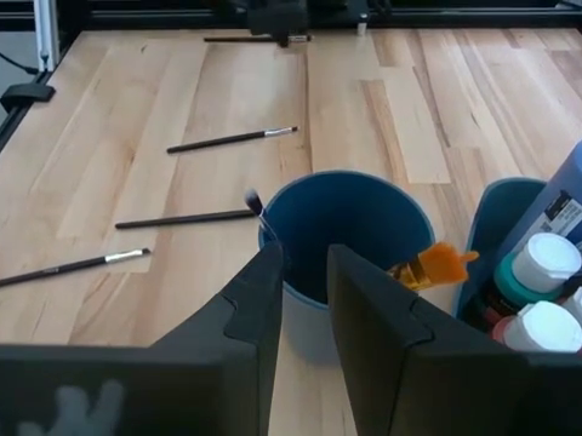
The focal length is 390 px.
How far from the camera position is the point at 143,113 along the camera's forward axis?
44.5 cm

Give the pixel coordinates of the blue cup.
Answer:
[355, 247]

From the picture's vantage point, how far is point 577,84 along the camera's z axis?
19.31 inches

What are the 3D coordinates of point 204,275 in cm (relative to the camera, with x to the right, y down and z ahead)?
(-7.1, 4.7, 31.6)

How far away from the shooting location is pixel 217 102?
1.509 feet

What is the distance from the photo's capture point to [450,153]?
0.41m

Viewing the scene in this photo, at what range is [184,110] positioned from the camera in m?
0.45

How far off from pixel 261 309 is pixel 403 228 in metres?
0.16

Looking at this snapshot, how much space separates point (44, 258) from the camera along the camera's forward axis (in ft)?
1.06

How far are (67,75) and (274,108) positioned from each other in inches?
10.98

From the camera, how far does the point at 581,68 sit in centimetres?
51.3

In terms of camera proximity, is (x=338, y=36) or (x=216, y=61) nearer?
(x=216, y=61)

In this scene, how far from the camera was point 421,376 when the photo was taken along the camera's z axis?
5.6cm

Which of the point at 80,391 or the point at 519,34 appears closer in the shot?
the point at 80,391

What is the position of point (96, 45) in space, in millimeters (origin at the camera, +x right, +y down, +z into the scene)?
(-275, -244, 540)

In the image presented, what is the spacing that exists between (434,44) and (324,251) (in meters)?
0.43

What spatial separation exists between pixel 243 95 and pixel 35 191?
0.25 metres

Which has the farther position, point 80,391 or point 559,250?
point 559,250
